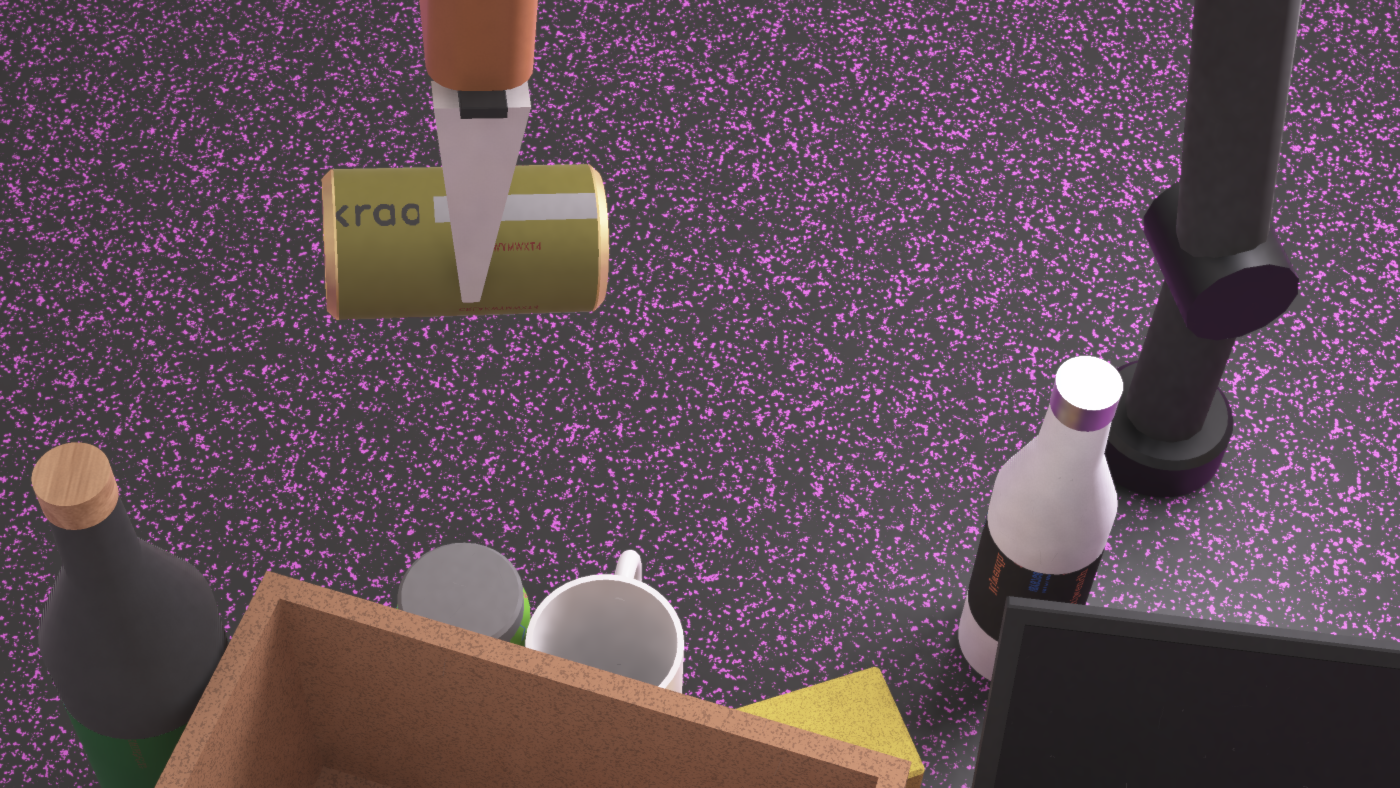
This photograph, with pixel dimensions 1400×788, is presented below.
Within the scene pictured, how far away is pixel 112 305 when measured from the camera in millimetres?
1253

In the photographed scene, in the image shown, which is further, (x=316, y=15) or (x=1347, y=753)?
(x=316, y=15)

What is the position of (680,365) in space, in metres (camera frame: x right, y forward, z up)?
(-0.011, 1.238, 0.017)

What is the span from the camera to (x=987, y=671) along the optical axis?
1.115 metres

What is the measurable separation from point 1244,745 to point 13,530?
2.173ft

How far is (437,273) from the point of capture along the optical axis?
907 millimetres

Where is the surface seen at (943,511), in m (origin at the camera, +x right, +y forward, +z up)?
(0.136, 1.182, -0.066)

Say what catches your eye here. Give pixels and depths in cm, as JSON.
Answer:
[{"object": "can", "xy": [415, 250], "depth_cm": 90.2}]

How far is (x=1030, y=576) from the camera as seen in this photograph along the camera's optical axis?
103.0cm

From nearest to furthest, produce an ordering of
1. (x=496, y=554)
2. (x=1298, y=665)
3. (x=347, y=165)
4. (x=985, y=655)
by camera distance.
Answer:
1. (x=1298, y=665)
2. (x=496, y=554)
3. (x=985, y=655)
4. (x=347, y=165)

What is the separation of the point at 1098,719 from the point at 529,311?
311 mm

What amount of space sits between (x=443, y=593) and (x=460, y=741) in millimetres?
72

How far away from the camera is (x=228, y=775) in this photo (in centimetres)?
93.8

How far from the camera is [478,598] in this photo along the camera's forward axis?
102.0cm

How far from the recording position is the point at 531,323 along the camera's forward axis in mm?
1254

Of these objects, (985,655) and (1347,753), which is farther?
(985,655)

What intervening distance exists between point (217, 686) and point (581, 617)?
204 mm

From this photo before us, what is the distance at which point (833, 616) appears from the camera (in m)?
1.141
